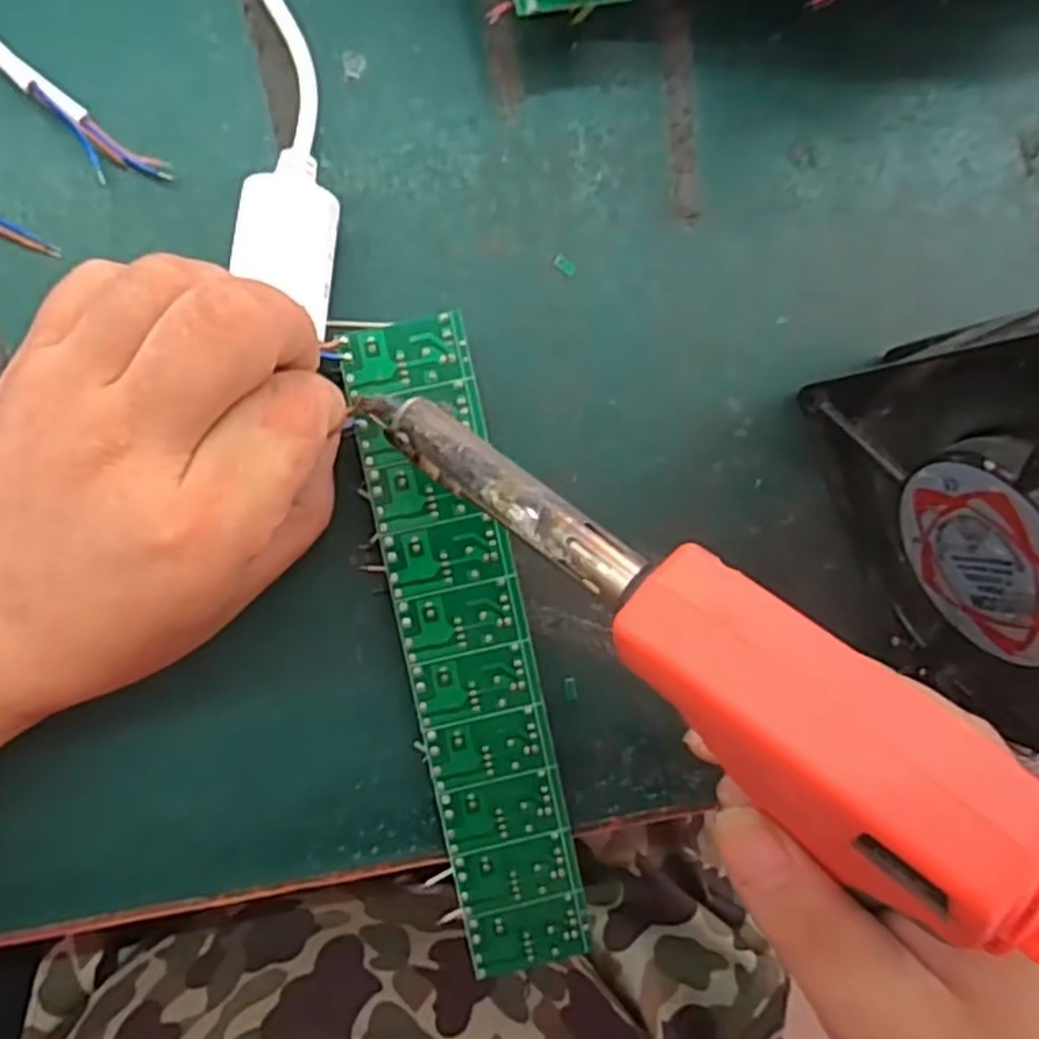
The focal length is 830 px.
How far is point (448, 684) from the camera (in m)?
0.252
